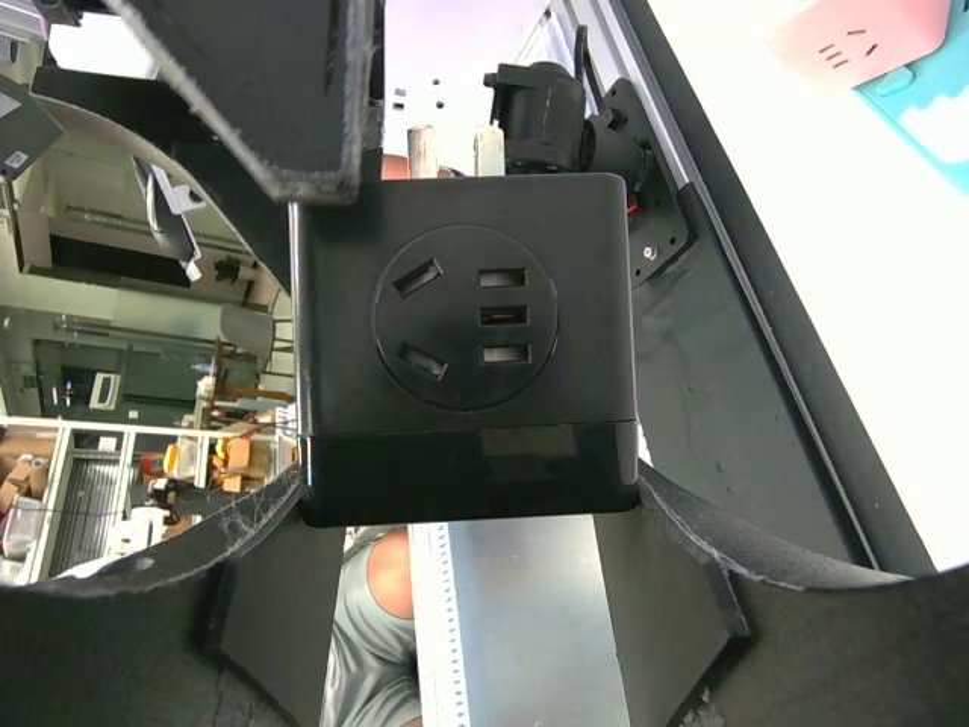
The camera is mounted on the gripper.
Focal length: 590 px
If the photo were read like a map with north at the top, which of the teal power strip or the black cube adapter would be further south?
The black cube adapter
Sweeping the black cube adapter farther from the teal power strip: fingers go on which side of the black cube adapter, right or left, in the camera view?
Right
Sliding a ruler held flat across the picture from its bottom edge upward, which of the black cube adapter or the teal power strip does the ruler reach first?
The black cube adapter
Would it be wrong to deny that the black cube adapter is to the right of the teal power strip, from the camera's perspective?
No
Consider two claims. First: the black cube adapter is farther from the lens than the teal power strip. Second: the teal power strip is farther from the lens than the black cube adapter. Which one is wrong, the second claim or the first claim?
The first claim
